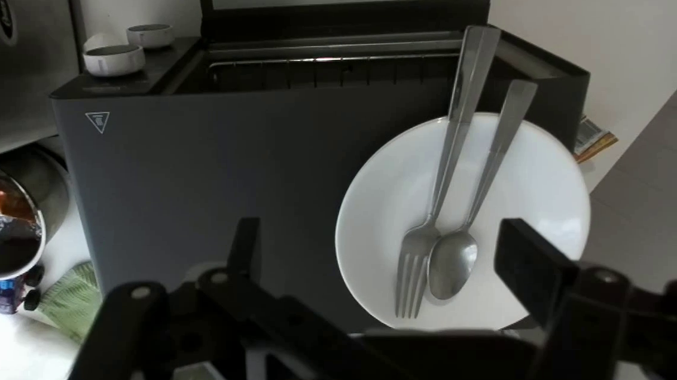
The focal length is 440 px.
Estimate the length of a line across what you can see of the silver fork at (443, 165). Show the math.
Physical size ≈ 20.7 cm
Edge pixels: (398, 317), (484, 27)
Apparent size = √((484 − 398)² + (317 − 27)²) = 302 px
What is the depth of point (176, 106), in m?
0.290
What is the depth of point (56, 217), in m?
0.498
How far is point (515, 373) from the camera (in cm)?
8.5
